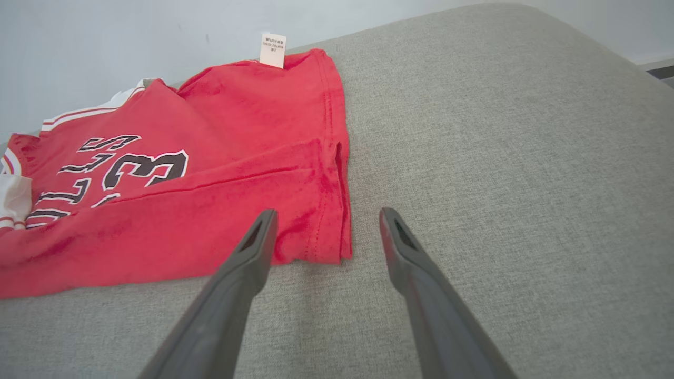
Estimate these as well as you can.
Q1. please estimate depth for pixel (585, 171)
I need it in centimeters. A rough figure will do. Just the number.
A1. 15

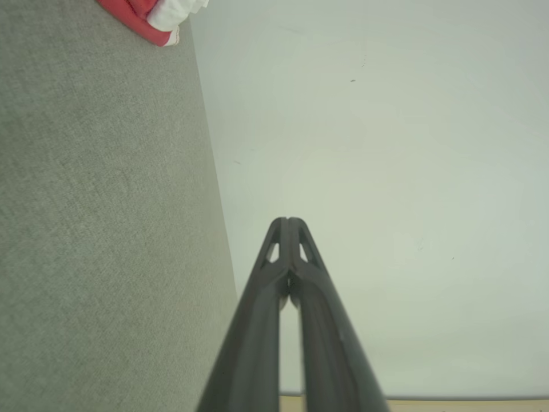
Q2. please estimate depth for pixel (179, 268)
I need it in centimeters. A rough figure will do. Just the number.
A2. 31

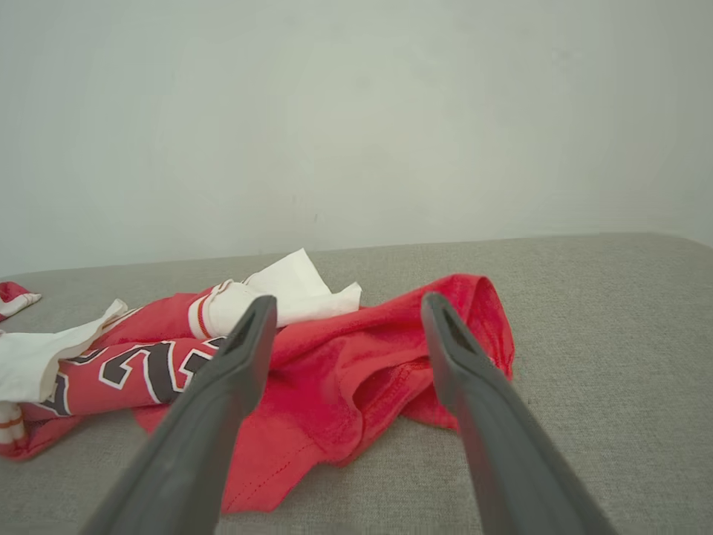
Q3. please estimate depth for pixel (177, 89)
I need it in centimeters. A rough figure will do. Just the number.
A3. 60

